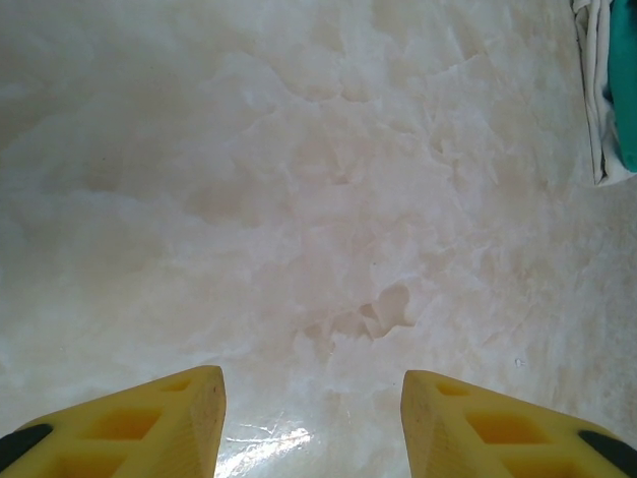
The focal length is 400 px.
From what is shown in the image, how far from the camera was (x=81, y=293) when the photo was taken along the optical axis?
0.430ft

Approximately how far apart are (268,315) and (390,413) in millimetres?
101

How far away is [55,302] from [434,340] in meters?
0.20

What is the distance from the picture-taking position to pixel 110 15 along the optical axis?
0.14 meters

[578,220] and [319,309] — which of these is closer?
[319,309]

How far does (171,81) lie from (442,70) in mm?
181

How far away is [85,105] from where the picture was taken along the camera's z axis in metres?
0.13

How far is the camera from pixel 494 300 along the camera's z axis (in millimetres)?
293

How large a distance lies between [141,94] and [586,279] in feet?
1.43

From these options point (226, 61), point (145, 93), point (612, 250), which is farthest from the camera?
point (612, 250)

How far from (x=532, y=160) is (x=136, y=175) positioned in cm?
31.5

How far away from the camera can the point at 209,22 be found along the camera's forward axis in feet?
0.53

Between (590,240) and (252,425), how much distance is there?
400mm

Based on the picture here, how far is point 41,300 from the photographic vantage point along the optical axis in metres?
0.12

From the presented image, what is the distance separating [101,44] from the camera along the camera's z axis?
13.7 cm

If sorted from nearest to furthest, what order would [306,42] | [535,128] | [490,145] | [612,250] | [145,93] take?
[145,93]
[306,42]
[490,145]
[535,128]
[612,250]

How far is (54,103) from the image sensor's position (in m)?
0.13

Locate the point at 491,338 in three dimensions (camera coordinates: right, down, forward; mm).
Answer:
(125, 72, 290)

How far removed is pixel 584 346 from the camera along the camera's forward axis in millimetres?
398

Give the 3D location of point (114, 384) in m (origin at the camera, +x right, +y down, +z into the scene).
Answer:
(-0.072, 0.051, 0.137)

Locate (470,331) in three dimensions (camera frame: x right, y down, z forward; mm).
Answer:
(104, 63, 274)

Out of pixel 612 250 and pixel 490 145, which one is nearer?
pixel 490 145

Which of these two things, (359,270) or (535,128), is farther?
(535,128)
